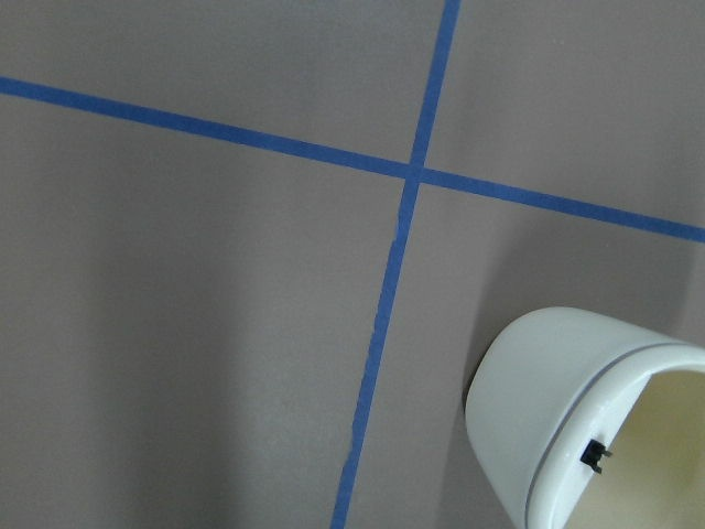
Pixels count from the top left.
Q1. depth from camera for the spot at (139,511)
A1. 34.8 cm

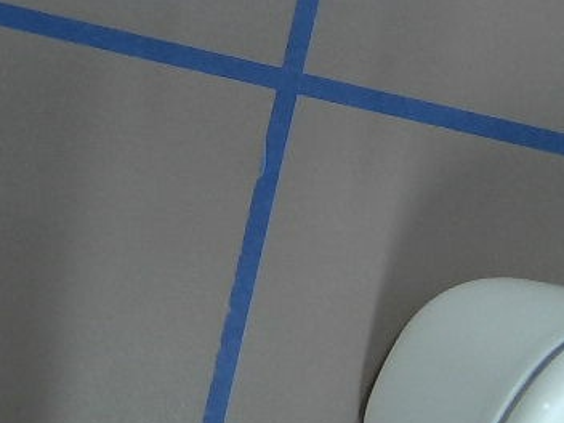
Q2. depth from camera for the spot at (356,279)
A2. 35.3 cm

